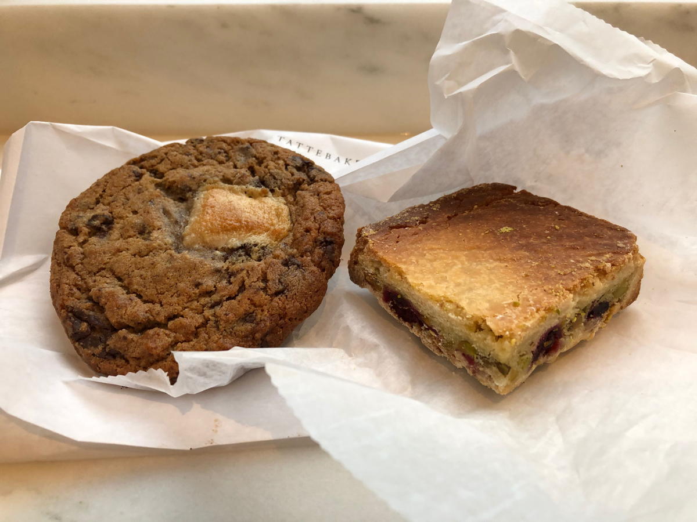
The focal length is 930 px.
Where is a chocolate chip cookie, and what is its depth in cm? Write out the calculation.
Position in the image: (195, 253)
Edges: (55, 305), (341, 199)
Apparent size = √((341 − 55)² + (305 − 199)²) = 305 px
Real size ≈ 9.7 cm
Depth = focal length × real size ÷ apparent size = 930 × 9.7 ÷ 305 = 29.6 cm
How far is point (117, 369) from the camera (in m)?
0.276
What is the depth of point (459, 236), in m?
0.299
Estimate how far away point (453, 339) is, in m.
0.278
